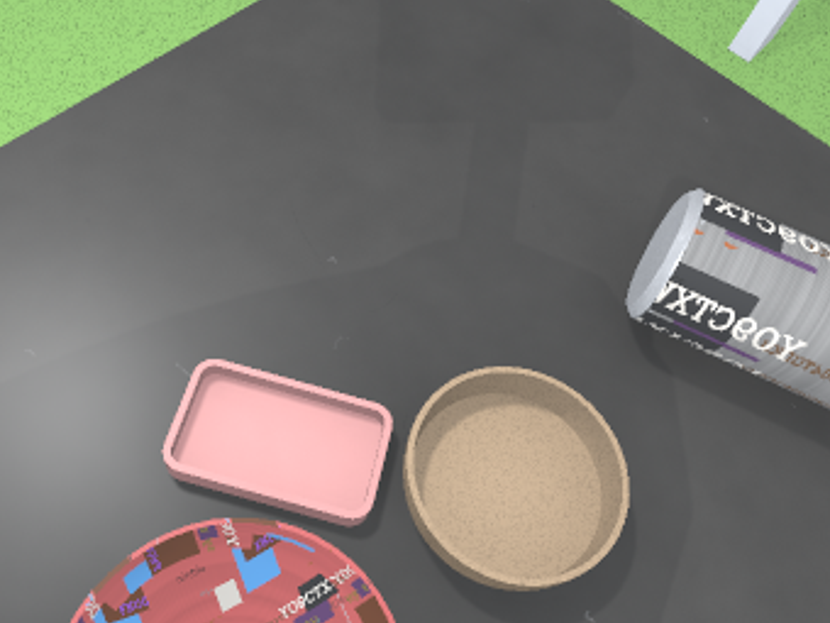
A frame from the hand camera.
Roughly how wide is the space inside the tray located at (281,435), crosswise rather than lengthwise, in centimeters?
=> 4.5 cm
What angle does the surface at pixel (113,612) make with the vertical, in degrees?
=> 42 degrees
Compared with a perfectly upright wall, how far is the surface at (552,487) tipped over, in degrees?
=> 90 degrees
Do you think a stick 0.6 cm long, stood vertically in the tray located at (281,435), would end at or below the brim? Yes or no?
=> yes
